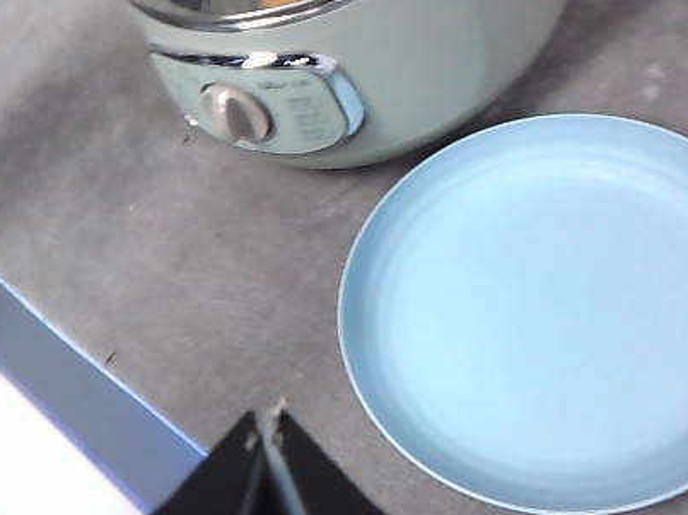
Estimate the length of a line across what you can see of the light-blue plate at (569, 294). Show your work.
Real size ≈ 19.6 cm
Opposite edges: (568, 115), (568, 514)
Size in pixels = 514 − 115 = 399 px
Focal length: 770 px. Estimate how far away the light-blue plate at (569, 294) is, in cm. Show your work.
Distance = focal length × real size ÷ size in pixels = 770 × 19.6 ÷ 399 = 37.8 cm
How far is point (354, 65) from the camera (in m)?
0.362
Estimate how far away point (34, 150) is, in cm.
57.9
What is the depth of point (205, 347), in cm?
44.6
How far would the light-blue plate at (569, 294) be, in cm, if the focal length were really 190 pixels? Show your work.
Distance = focal length × real size ÷ size in pixels = 190 × 19.6 ÷ 399 = 9.3 cm
